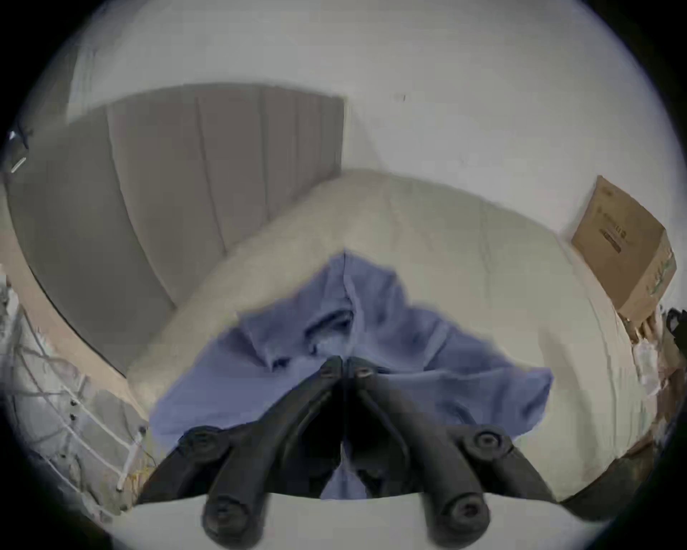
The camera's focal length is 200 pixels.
Judging by eye, the surface at (272,261) is 44 cm from the camera.
Seen from the camera, the surface at (284,135) lies at a depth of 45 cm.
The direct distance between the surface at (499,301) and the surface at (188,295) works out to 65 cm.
The distance of the surface at (417,208) from the surface at (272,261) is about 55 cm.
The distance from the camera to the surface at (417,208) comes out to 70 cm.
Comparing the surface at (188,295) with the surface at (383,183), the object at greater depth is the surface at (383,183).
From where the picture was taken, the surface at (239,145) is about 34 cm away.
From the lens, the surface at (499,301) is about 35 cm away.
